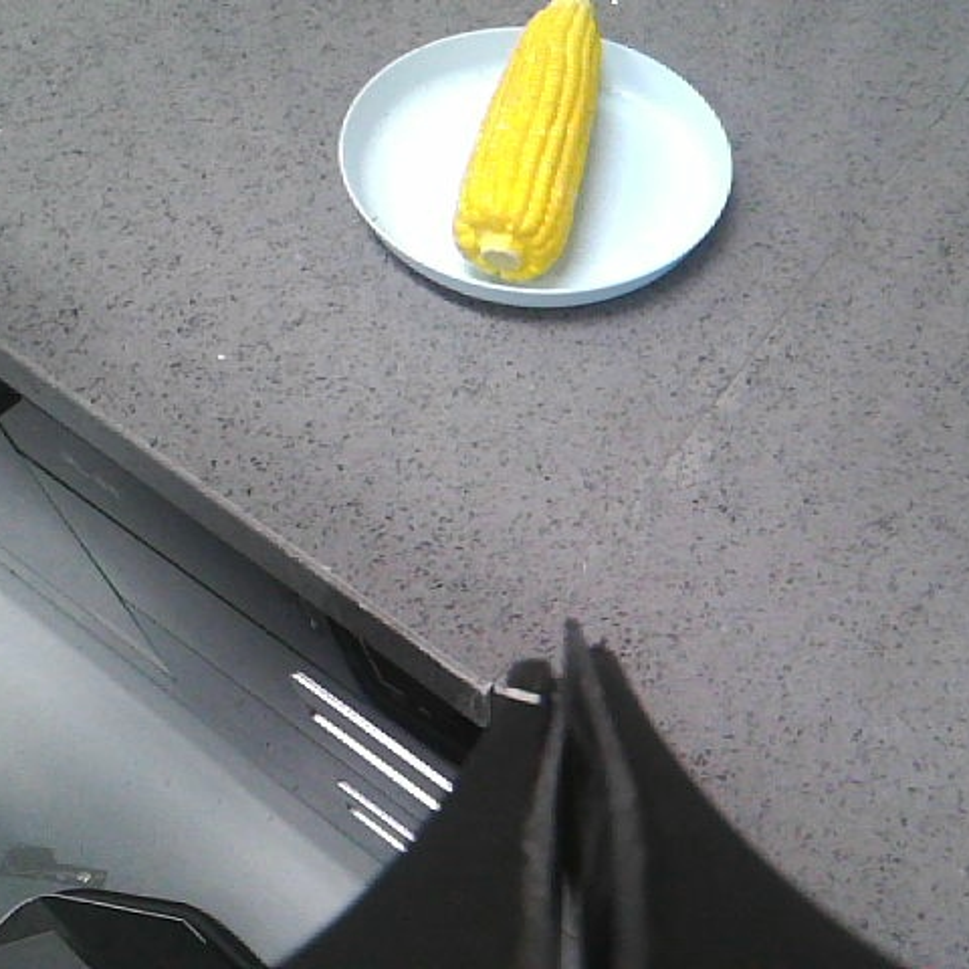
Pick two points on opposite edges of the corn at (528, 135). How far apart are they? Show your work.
Real size ~ 4.6 cm
Endpoints: (483, 125), (585, 149)
Apparent size = sqrt((585 - 483)**2 + (149 - 125)**2) = 105 px
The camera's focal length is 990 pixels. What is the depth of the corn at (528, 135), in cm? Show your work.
Depth = focal length * real size / apparent size = 990 * 4.6 / 105 = 43.4 cm
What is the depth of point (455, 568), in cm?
37.0
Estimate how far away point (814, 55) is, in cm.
55.8
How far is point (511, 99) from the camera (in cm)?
44.3
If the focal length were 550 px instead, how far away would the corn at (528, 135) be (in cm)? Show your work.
Depth = focal length * real size / apparent size = 550 * 4.6 / 105 = 24.1 cm
